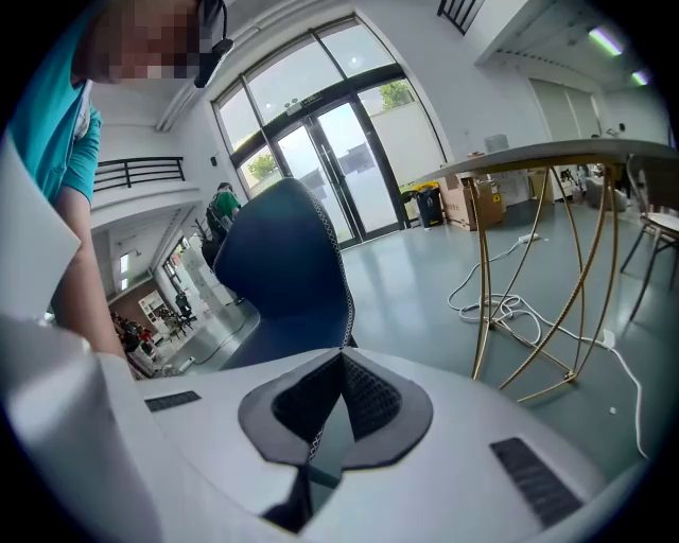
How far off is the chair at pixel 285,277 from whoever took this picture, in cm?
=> 43.5 centimetres
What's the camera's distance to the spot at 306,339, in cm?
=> 37.6 centimetres
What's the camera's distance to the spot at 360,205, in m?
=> 2.576 metres
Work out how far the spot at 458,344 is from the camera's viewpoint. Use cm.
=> 56.6 centimetres
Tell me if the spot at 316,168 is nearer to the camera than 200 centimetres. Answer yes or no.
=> no
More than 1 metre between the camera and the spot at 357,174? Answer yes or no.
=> yes
